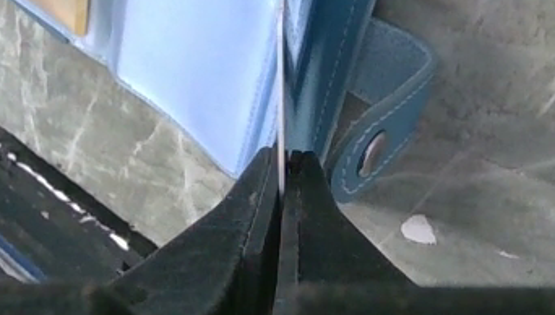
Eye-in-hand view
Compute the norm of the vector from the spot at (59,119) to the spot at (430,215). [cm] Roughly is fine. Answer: 16
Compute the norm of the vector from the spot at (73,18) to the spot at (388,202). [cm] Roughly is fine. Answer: 11
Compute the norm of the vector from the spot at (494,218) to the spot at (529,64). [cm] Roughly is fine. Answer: 4
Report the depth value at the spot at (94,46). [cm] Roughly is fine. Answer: 22
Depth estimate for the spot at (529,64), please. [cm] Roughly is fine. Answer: 14
